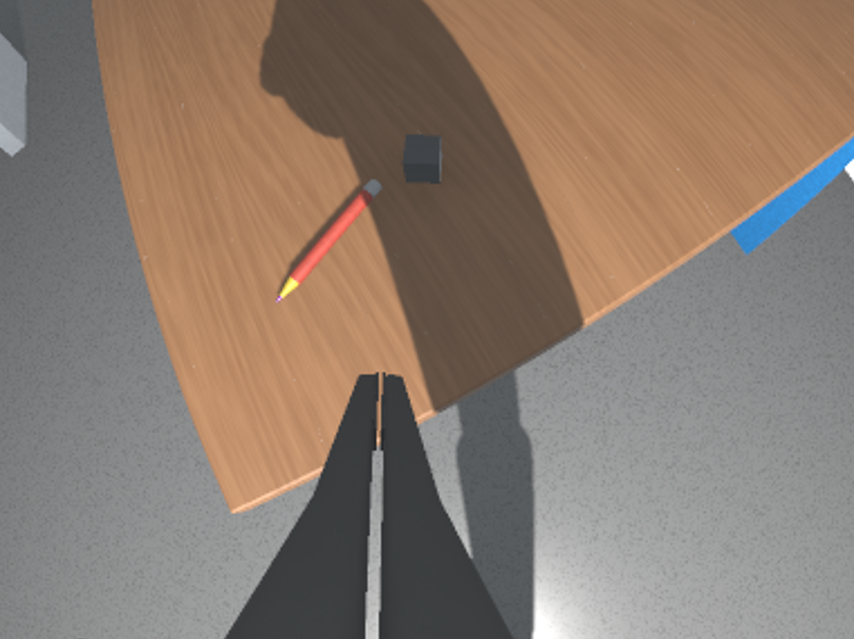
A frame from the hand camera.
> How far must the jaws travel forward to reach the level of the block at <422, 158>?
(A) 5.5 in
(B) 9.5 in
(B)
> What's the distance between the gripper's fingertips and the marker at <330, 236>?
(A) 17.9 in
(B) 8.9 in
(B)
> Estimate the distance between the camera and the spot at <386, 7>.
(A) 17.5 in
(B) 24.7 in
(A)
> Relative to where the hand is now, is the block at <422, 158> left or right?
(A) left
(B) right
(B)
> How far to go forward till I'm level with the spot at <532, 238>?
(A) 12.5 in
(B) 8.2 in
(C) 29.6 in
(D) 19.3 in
(B)
